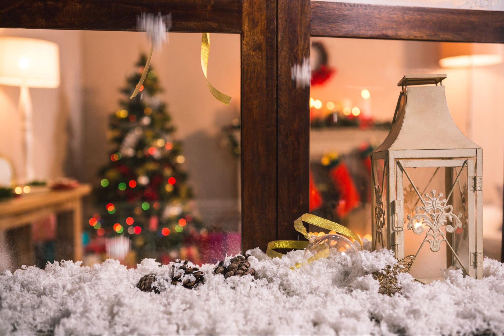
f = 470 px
### Depth ordering question: the gold ribbon at <305, 234> in front of the gold wire ornament at <392, 275> relative to the camera?
[a] Yes [b] No
b

### Tell me the distance between the white metal lantern at <429, 186> and the pine cone at <235, 267>.
[a] 32.5 cm [b] 59.5 cm
a

### I'm checking: pixel <181, 222> further than 38 cm from the camera?
[a] No [b] Yes
b

### Which is closer to the camera if you compare the clear glass ornament at <332, 250> and pixel <502, 84>?
[a] pixel <502, 84> [b] the clear glass ornament at <332, 250>
b

### Which is the more faraway one, the pine cone at <235, 267> or pixel <301, 99>?
[a] pixel <301, 99> [b] the pine cone at <235, 267>
a

### Distance of the white metal lantern at <429, 186> from camera < 100 cm?
[a] Yes [b] No
a

### From this vantage point, how far off is pixel <78, 192>?
[a] 24.3 cm [b] 151.7 cm [c] 44.8 cm [d] 82.4 cm
d

